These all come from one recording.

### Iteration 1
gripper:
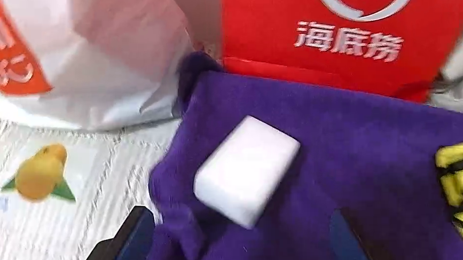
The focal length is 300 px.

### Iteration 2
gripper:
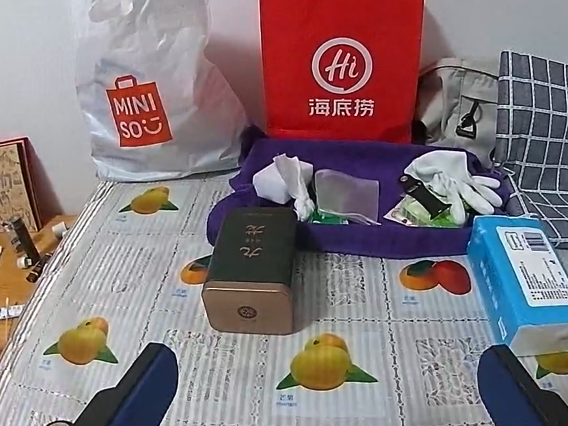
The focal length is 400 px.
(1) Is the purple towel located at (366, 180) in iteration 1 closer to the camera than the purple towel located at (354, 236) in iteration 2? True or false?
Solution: True
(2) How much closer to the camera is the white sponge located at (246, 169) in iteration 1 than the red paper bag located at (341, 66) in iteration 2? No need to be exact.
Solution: 315 millimetres
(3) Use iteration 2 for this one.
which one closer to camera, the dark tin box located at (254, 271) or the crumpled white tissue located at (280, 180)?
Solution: The dark tin box
